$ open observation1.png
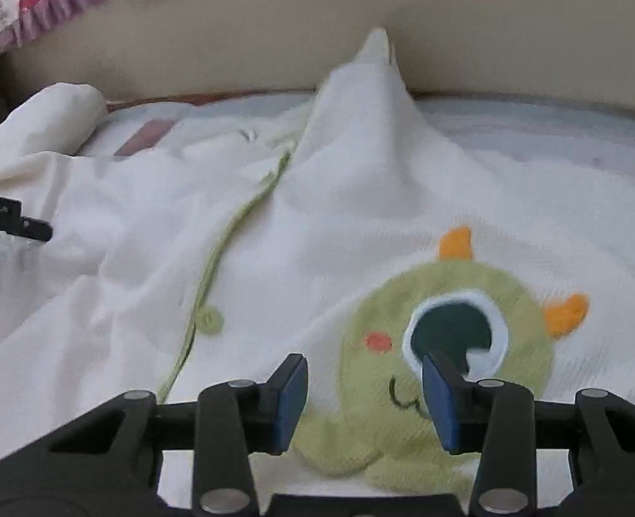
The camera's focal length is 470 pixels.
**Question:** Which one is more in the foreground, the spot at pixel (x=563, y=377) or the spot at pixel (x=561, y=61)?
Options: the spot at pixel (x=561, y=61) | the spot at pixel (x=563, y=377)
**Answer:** the spot at pixel (x=563, y=377)

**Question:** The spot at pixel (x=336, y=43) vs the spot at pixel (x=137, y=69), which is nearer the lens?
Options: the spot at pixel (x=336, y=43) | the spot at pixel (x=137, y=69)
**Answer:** the spot at pixel (x=336, y=43)

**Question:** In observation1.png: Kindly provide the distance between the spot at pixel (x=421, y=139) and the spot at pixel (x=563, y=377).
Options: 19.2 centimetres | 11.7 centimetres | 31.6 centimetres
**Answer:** 19.2 centimetres

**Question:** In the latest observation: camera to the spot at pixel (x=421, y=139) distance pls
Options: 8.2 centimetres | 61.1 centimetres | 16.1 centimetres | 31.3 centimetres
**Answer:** 31.3 centimetres

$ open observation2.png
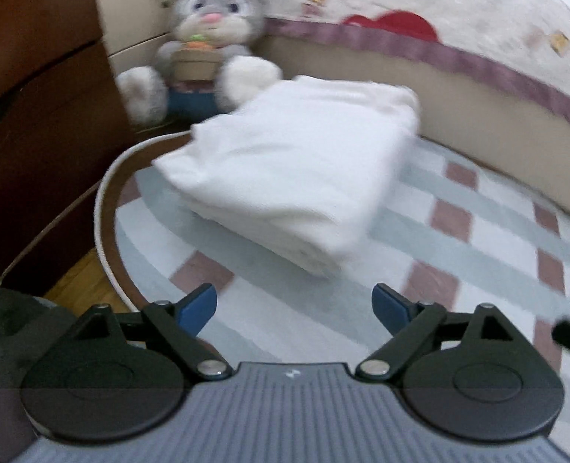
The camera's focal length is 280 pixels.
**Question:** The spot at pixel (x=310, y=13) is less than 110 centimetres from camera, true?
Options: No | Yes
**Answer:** Yes

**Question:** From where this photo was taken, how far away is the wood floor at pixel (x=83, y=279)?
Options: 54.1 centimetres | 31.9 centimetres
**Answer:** 31.9 centimetres

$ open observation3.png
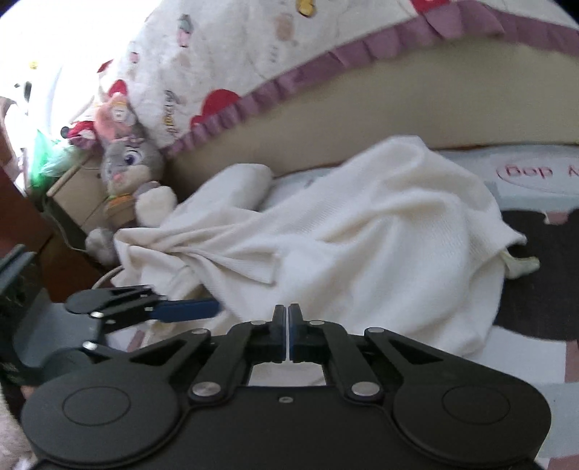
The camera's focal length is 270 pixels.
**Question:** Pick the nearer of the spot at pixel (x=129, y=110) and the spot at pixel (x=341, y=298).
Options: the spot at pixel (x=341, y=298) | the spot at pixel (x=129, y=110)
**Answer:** the spot at pixel (x=341, y=298)

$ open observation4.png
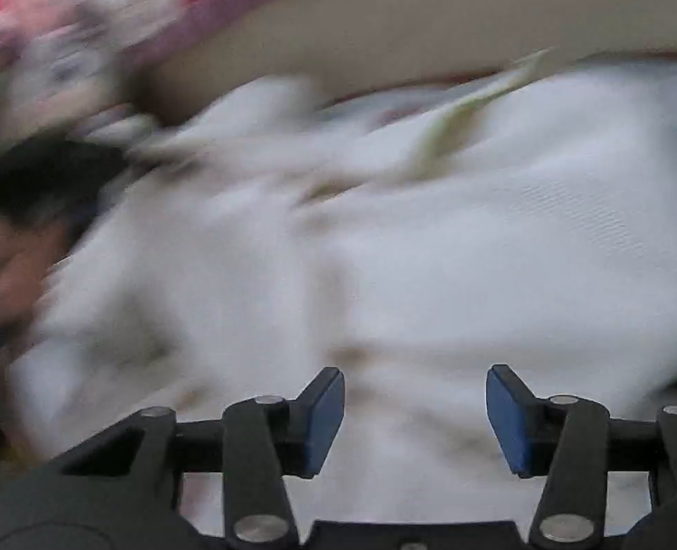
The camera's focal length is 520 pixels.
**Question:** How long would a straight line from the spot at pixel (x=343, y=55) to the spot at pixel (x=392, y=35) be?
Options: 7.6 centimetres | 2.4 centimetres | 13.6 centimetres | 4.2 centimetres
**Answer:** 7.6 centimetres

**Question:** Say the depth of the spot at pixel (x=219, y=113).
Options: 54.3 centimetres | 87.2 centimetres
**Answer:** 54.3 centimetres

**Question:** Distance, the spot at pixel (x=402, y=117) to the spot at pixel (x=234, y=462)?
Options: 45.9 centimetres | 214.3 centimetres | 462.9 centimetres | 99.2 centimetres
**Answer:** 45.9 centimetres

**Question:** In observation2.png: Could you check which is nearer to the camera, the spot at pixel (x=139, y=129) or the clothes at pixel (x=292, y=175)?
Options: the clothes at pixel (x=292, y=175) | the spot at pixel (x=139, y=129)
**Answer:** the clothes at pixel (x=292, y=175)

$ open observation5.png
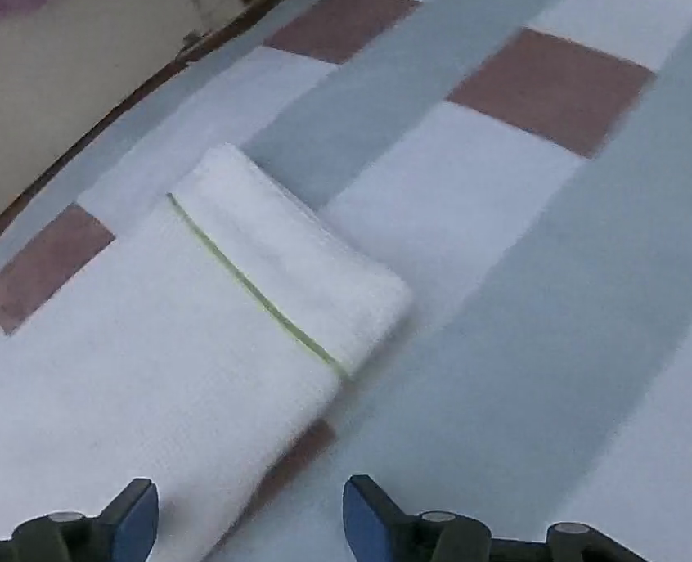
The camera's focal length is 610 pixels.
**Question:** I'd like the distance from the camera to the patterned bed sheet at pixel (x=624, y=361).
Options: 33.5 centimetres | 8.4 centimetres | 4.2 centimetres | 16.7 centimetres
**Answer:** 16.7 centimetres

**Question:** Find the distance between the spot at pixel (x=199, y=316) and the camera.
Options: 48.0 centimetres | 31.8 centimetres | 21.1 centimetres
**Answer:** 21.1 centimetres

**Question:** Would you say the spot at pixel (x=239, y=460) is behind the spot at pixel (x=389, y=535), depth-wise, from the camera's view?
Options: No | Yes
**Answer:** Yes

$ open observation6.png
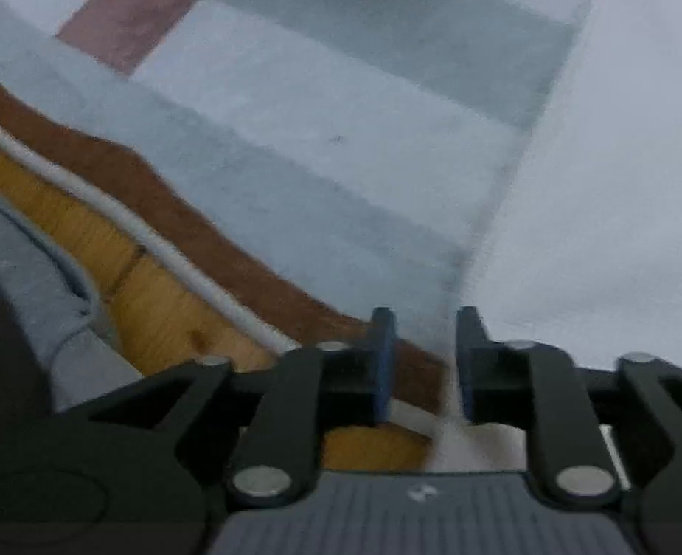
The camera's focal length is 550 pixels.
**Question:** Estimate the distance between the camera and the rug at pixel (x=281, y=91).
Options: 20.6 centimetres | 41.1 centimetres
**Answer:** 20.6 centimetres

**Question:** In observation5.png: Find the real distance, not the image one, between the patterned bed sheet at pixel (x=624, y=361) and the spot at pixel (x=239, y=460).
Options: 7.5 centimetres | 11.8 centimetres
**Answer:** 11.8 centimetres

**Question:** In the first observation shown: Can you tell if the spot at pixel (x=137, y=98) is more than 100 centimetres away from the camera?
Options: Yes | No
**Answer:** No

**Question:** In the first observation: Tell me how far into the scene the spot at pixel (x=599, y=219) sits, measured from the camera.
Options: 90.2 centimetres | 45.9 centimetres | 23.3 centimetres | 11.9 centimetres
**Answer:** 23.3 centimetres

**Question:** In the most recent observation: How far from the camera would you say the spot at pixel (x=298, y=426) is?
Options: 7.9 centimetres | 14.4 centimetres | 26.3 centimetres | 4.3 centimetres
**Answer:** 7.9 centimetres

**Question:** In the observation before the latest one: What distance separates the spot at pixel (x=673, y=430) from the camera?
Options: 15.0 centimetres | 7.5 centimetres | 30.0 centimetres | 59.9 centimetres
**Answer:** 15.0 centimetres

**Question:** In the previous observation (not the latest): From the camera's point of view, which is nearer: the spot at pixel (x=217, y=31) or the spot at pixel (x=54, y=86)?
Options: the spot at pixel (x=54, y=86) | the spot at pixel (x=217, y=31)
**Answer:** the spot at pixel (x=54, y=86)

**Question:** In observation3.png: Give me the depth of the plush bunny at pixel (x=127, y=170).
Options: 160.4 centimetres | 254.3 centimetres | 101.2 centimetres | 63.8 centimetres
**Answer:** 63.8 centimetres

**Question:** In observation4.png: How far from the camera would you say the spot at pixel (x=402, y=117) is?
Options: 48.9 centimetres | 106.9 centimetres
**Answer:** 48.9 centimetres

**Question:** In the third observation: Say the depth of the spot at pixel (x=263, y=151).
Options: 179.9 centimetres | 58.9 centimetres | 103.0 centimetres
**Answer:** 58.9 centimetres

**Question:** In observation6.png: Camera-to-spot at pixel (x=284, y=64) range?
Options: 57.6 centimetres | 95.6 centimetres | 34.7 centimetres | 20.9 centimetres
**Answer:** 20.9 centimetres

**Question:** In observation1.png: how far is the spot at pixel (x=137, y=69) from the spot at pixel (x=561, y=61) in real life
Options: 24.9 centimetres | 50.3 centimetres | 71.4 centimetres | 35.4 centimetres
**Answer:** 50.3 centimetres

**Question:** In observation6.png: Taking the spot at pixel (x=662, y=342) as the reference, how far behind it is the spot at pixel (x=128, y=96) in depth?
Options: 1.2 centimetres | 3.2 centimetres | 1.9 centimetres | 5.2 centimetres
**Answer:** 5.2 centimetres

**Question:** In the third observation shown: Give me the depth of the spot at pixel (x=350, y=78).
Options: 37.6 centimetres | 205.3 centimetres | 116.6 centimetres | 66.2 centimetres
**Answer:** 37.6 centimetres

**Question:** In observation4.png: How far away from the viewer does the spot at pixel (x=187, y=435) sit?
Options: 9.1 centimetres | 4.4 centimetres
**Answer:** 9.1 centimetres

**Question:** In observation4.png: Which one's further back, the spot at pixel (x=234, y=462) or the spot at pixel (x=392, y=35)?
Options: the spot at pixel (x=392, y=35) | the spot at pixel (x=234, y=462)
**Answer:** the spot at pixel (x=392, y=35)

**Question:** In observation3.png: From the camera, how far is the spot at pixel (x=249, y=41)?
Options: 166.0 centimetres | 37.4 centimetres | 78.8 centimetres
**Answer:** 37.4 centimetres

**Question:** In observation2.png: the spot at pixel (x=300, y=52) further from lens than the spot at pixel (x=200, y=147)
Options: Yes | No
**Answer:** Yes

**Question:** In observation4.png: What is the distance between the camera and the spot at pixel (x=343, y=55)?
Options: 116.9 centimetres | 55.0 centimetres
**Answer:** 55.0 centimetres

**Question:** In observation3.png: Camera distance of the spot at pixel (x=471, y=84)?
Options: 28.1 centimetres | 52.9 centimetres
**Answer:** 28.1 centimetres

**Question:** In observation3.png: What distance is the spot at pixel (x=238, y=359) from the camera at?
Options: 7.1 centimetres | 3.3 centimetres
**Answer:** 7.1 centimetres

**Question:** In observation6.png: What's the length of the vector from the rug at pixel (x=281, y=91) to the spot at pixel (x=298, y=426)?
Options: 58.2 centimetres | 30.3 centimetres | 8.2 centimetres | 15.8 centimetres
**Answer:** 15.8 centimetres

